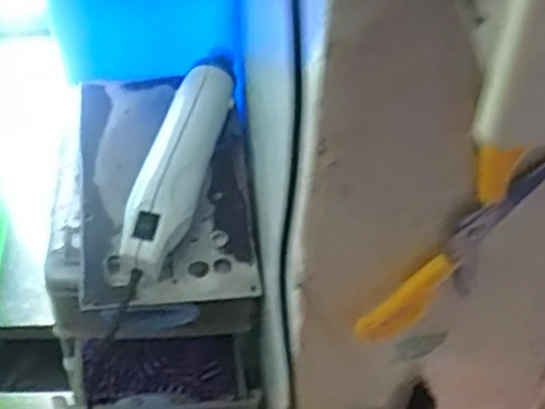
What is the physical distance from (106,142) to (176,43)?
288 millimetres

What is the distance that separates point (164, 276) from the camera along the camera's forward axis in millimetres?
554

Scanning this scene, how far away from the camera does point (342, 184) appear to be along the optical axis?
1.036 feet

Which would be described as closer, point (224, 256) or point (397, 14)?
point (397, 14)

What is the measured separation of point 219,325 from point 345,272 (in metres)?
0.250

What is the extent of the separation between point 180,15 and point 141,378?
1.333 ft

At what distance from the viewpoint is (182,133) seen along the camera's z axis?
56.8 cm

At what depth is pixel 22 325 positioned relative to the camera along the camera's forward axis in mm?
830

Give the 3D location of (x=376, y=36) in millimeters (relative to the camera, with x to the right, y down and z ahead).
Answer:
(33, -53, 256)

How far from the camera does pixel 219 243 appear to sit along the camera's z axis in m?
0.570

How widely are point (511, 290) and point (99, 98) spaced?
0.404 meters

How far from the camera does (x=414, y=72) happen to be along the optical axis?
0.272 meters

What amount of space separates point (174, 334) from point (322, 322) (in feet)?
0.767

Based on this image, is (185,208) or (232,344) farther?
(232,344)

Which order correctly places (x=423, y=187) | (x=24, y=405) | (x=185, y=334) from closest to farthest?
(x=423, y=187), (x=185, y=334), (x=24, y=405)

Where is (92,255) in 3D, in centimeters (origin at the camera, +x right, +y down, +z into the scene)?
(-12.9, 3.7, 56.1)

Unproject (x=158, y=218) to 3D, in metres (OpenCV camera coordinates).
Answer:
(-0.076, 0.009, 0.529)

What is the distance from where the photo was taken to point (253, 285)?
0.551 meters

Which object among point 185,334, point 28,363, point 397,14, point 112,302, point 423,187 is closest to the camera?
point 397,14

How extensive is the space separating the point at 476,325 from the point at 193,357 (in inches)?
10.77

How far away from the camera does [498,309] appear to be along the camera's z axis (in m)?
0.388

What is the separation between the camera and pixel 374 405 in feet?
1.456

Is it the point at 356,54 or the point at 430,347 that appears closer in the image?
the point at 356,54
